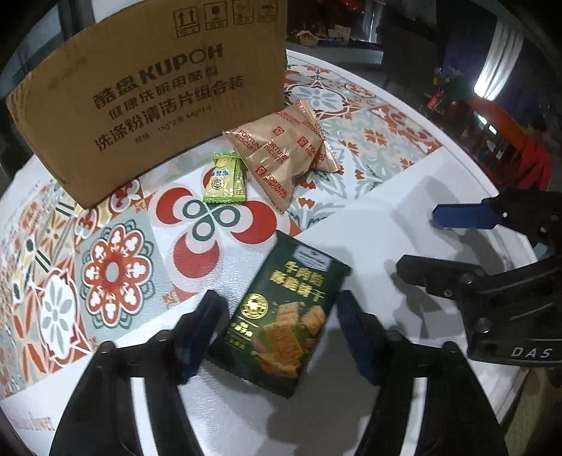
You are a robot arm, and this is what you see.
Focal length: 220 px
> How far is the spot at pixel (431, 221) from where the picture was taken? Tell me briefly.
In this image, the depth of the spot at pixel (431, 221) is roughly 15.1 centimetres.
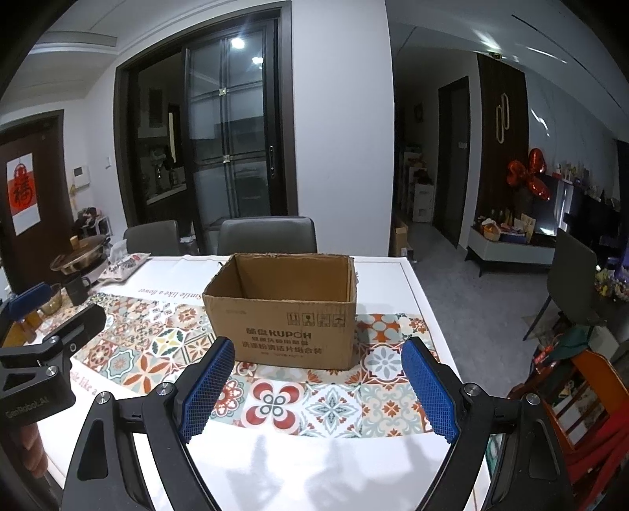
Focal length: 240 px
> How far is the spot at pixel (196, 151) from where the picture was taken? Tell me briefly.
In this image, the depth of the spot at pixel (196, 151) is roughly 143.6 centimetres.
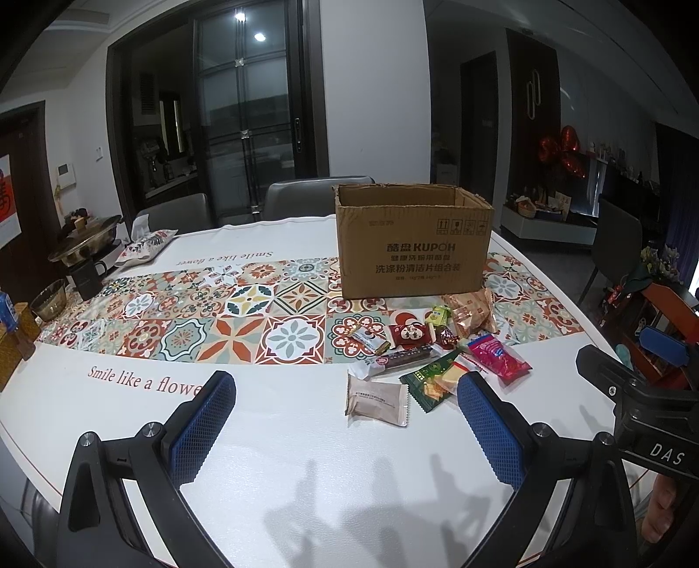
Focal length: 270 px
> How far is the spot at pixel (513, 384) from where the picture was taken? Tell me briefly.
In this image, the depth of the spot at pixel (513, 384) is roughly 26.6 centimetres.
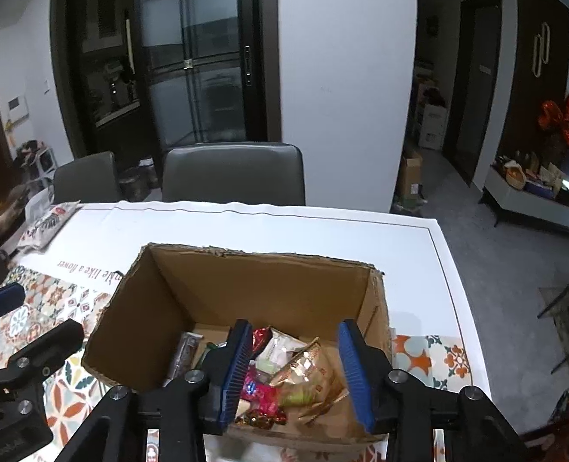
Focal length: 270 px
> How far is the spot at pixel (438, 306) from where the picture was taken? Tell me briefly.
In this image, the depth of the spot at pixel (438, 306) is roughly 34.8 centimetres.
